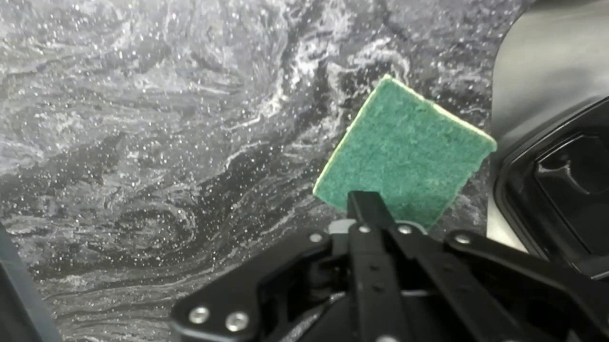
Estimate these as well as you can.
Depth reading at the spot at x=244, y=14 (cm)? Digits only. 19.0
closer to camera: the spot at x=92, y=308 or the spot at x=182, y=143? spot at x=182, y=143
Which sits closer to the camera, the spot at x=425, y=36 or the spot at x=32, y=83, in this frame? spot at x=425, y=36
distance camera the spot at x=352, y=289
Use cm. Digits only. 9.0
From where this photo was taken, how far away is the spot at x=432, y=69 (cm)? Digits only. 18.6
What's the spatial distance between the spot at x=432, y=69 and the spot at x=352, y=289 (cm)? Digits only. 14.0
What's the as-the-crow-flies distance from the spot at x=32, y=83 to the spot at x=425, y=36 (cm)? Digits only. 24.5
